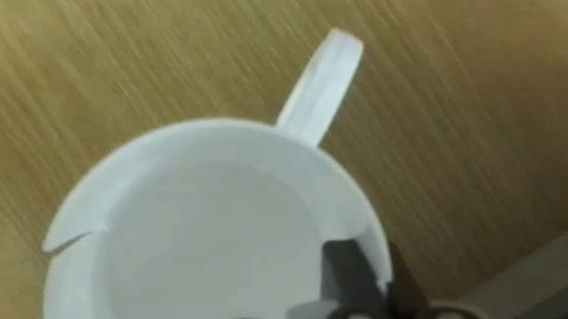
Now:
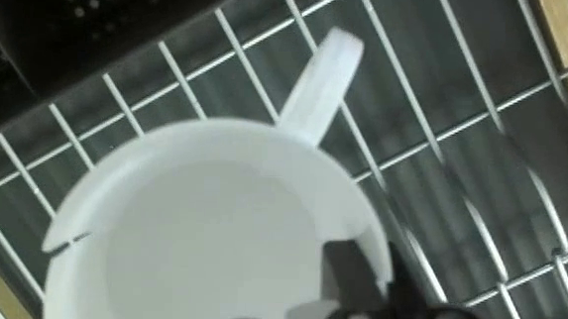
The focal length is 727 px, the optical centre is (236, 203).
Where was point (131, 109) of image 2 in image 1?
out of view
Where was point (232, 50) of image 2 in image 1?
out of view
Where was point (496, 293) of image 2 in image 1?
out of view
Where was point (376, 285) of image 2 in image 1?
on the gripper
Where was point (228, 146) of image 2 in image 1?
moved
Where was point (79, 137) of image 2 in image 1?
out of view
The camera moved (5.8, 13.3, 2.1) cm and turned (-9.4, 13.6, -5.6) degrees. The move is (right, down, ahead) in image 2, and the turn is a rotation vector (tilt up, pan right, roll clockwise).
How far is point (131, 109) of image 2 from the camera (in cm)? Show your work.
In image 1: out of view, so can't triangulate
Estimated depth ≈ 36.4 cm
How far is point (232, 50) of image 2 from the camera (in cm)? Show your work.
In image 1: out of view, so can't triangulate
Estimated depth ≈ 35.4 cm
